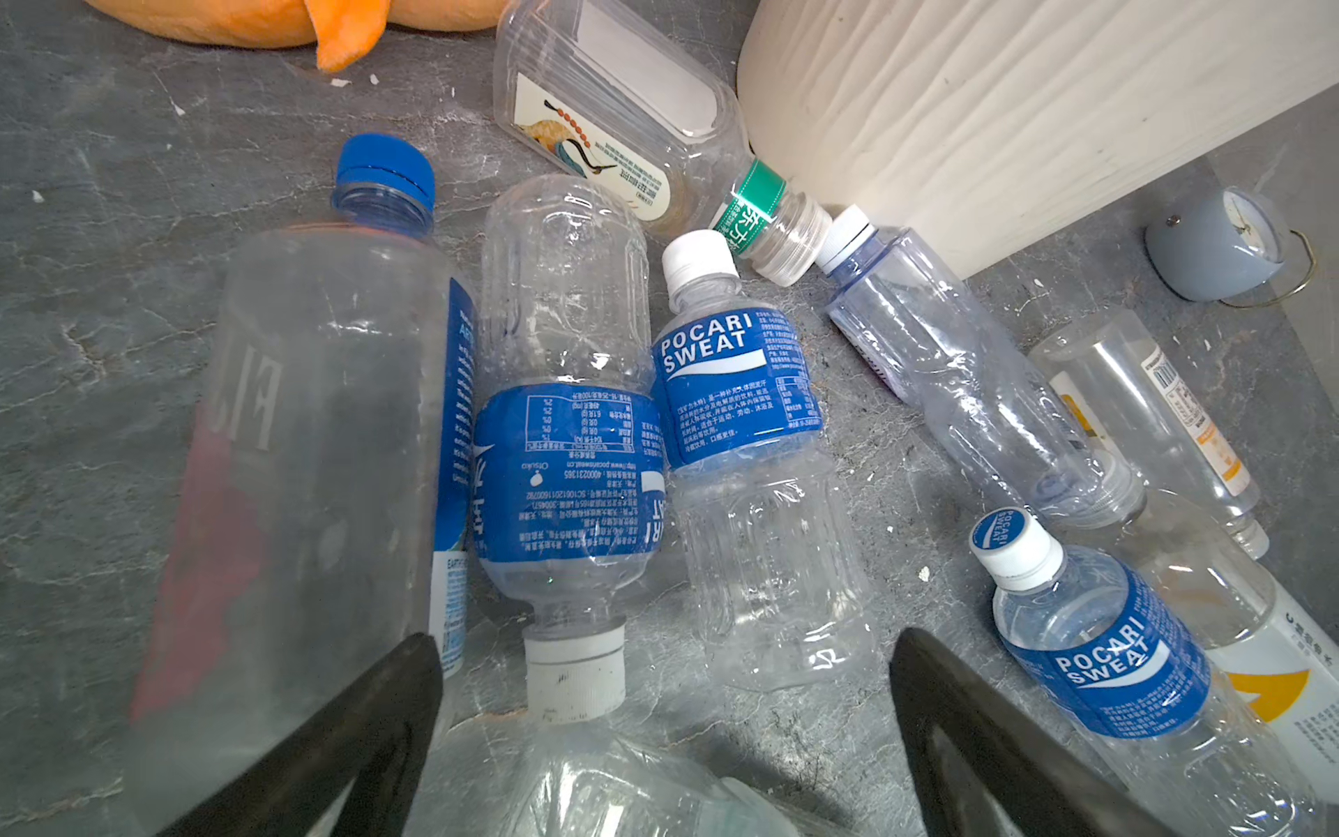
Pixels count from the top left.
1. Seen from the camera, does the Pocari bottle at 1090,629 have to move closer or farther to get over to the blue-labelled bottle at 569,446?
closer
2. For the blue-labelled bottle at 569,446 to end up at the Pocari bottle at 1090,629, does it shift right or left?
right
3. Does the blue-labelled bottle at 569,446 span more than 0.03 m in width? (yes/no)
yes
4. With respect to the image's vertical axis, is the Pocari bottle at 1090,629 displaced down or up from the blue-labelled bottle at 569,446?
down
